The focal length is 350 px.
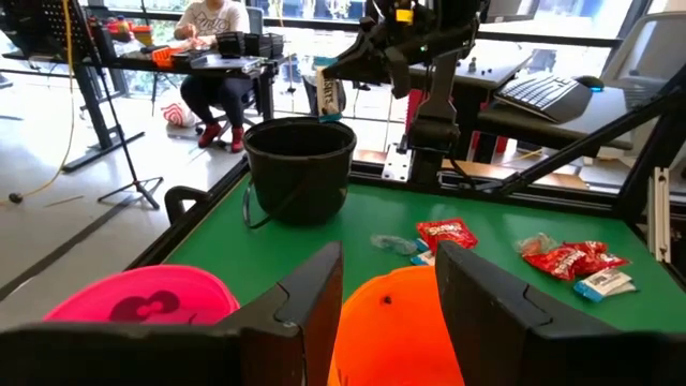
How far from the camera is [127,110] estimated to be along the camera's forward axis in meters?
3.336

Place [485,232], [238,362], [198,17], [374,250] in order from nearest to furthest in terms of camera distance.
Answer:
[238,362], [374,250], [485,232], [198,17]

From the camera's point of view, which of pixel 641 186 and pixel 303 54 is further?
pixel 303 54

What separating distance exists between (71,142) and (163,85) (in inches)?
40.17

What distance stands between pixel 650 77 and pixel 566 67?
3.559 feet

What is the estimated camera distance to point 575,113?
0.917m

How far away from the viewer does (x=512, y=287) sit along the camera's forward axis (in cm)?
7.1

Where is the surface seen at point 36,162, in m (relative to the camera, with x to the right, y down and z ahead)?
(-2.217, -0.245, 2.462)

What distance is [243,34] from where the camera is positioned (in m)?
2.028

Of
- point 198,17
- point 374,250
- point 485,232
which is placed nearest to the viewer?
point 374,250

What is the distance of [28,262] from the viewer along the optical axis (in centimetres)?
164.0

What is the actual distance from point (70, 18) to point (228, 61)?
0.803 metres

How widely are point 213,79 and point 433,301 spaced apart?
2.562 meters

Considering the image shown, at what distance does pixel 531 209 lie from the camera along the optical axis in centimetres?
63.0

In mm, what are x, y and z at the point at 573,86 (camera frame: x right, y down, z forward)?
(706, -342, 1066)

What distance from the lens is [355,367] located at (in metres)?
0.278

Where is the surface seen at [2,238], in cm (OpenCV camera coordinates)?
(-177.8, 21.7, 178.1)

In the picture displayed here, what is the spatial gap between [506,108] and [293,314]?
99.6 cm

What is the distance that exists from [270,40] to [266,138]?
1781 mm

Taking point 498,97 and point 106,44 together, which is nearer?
point 498,97

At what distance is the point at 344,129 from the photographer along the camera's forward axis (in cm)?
57.5

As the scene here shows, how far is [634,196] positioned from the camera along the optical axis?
589 mm

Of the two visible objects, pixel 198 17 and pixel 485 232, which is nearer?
pixel 485 232
